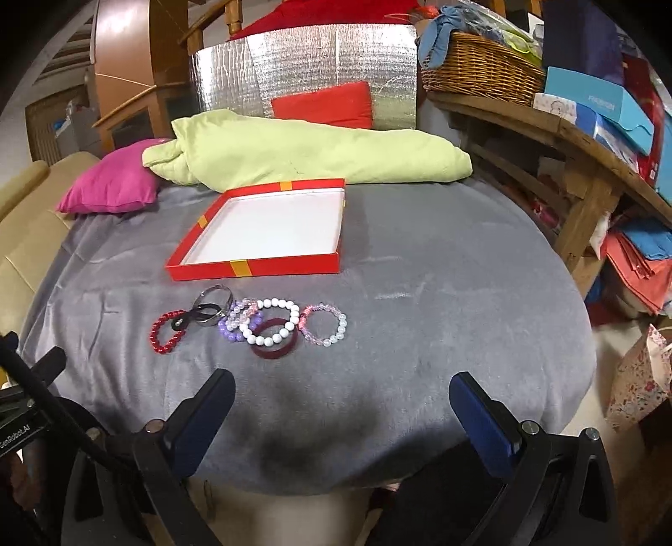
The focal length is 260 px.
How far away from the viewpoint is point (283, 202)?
0.48m

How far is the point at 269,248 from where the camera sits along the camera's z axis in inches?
14.60

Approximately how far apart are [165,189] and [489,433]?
85.6 centimetres

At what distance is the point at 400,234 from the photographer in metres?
0.39

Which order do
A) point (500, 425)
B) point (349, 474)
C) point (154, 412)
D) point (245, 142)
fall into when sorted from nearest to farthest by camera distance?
point (500, 425) → point (349, 474) → point (154, 412) → point (245, 142)

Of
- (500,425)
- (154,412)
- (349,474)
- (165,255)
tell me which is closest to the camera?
(500,425)

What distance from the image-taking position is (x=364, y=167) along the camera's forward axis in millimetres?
519

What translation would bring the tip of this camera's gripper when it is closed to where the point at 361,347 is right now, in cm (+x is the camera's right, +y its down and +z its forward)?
(2.1, 1.5, 12.8)

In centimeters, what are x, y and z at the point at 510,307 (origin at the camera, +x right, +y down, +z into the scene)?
(22.0, 1.4, 28.2)

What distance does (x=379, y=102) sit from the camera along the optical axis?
86.5 cm

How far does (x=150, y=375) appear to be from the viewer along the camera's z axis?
0.24 meters

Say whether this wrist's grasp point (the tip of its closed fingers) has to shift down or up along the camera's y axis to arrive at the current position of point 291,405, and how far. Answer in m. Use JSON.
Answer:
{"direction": "down", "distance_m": 0.066}

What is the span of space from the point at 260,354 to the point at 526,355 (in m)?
0.30

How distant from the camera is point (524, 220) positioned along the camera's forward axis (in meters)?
0.45

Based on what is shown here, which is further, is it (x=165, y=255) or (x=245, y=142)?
(x=245, y=142)

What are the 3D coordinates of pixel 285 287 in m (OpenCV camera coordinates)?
(-0.068, -0.010, 0.315)

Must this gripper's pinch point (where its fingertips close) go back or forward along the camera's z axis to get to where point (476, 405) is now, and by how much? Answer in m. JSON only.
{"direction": "back", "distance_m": 0.047}

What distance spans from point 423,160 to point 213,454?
635 mm

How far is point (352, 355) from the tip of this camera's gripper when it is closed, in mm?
125

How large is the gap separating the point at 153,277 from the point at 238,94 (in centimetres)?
99.5

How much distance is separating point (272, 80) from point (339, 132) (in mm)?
666

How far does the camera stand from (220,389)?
0.09m

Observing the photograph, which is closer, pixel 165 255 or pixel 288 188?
pixel 165 255

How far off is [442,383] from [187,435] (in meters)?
0.23

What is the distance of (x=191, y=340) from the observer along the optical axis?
0.881 feet

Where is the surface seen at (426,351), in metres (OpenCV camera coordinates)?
(0.089, 0.057, 0.251)
